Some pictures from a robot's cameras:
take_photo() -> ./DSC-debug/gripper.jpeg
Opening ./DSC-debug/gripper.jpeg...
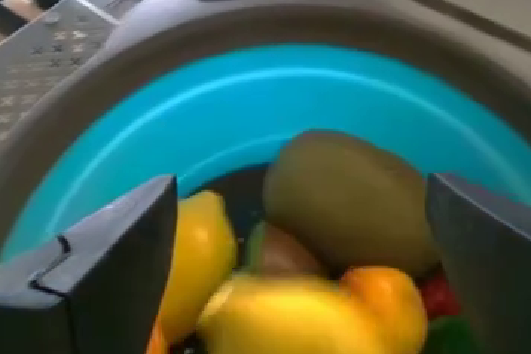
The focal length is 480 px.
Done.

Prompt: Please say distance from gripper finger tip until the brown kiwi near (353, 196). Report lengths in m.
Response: about 0.062m

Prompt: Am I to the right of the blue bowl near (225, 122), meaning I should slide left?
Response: yes

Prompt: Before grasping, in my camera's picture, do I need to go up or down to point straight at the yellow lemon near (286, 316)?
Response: down

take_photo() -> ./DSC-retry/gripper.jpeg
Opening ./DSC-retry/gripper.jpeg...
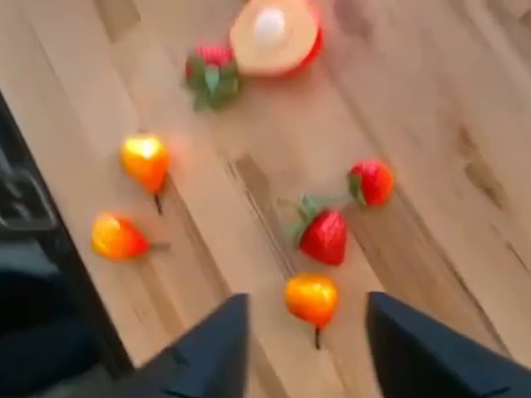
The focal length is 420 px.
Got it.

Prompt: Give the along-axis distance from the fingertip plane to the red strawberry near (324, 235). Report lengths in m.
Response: about 0.127m

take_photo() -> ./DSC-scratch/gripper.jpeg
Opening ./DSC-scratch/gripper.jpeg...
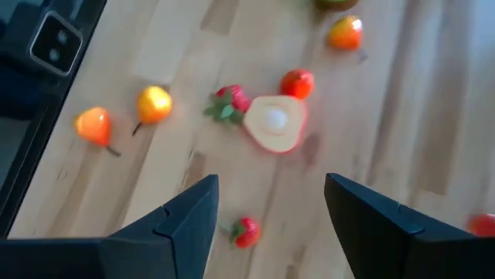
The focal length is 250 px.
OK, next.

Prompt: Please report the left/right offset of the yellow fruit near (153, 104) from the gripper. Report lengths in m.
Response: left 0.100m

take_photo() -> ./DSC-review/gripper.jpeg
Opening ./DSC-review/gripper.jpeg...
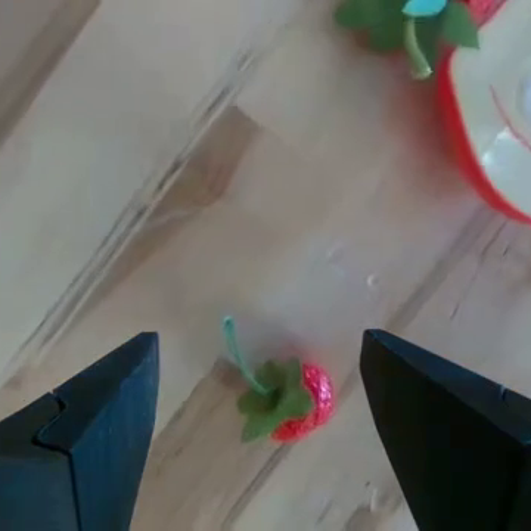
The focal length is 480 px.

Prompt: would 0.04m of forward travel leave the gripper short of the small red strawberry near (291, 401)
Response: no

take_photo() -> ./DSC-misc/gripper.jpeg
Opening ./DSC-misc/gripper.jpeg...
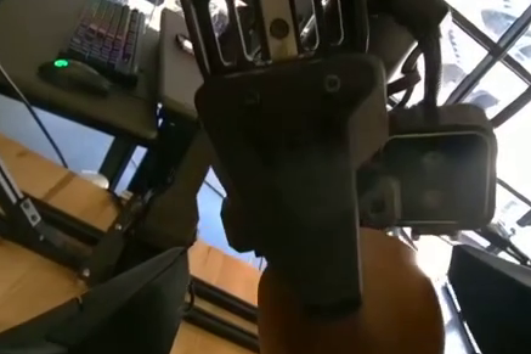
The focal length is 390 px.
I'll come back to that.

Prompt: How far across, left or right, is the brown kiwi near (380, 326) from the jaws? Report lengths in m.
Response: right 0.010m

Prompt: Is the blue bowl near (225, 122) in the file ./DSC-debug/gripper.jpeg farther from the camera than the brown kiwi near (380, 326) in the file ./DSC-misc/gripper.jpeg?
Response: yes

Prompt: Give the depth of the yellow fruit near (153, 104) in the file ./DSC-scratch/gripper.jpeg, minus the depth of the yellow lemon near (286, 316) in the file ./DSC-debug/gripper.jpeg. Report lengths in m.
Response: 0.107m

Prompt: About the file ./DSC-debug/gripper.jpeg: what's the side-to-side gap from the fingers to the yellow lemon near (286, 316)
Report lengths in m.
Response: left 0.005m

